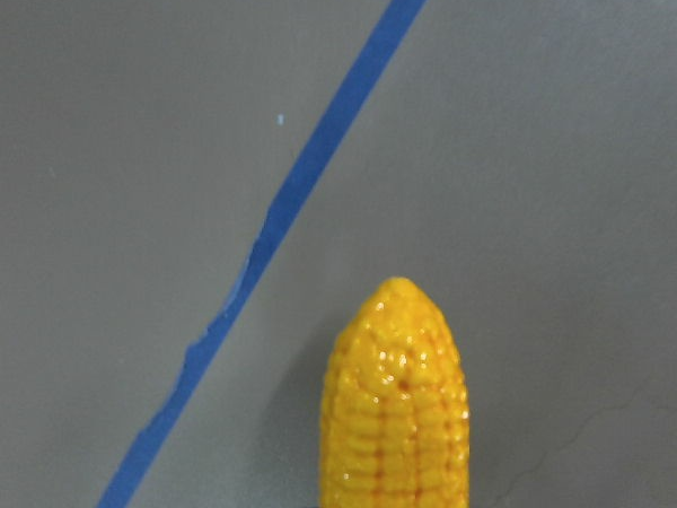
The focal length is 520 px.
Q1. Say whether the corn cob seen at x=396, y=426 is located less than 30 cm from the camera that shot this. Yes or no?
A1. yes

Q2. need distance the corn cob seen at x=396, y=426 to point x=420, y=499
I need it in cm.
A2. approx. 1.8 cm

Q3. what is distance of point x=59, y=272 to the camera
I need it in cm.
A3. approx. 19.5 cm

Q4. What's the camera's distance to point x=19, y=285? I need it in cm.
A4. approx. 19.6 cm

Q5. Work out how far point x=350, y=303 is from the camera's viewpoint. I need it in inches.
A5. approx. 7.3 in

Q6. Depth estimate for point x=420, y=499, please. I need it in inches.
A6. approx. 4.9 in

